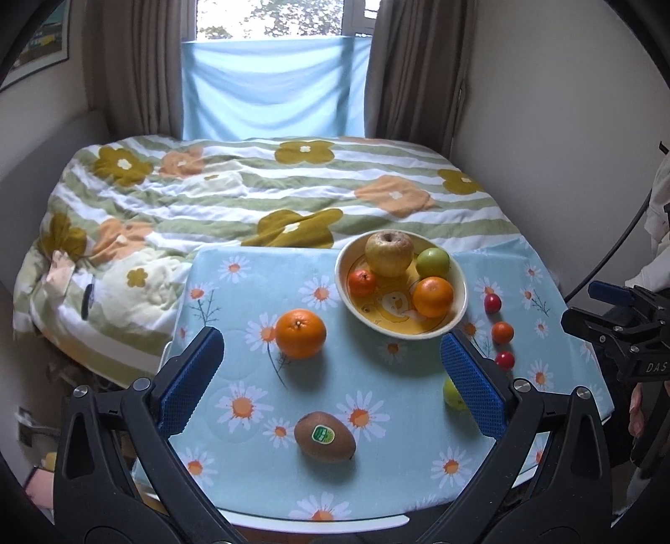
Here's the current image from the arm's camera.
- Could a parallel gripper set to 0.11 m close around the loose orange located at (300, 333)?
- Yes.
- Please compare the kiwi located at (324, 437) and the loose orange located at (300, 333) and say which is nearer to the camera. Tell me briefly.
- Pretty sure it's the kiwi.
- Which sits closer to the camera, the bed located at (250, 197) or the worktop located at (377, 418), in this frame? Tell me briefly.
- The worktop.
